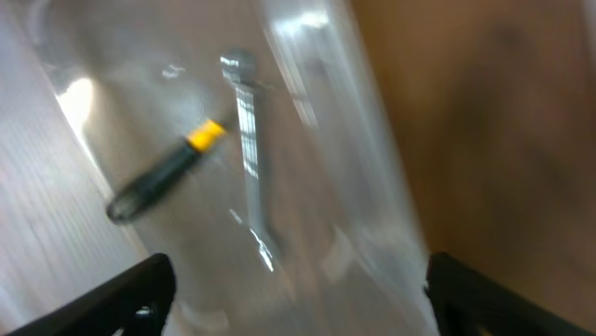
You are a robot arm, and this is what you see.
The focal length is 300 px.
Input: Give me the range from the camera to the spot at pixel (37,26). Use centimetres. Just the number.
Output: 20
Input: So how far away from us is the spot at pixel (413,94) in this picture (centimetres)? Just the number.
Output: 25
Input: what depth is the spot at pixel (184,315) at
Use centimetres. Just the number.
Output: 25
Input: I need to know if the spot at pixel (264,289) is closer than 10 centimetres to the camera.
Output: No.
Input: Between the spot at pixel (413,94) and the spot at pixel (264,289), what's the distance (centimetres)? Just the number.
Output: 21
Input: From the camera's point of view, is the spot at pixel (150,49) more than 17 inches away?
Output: No.
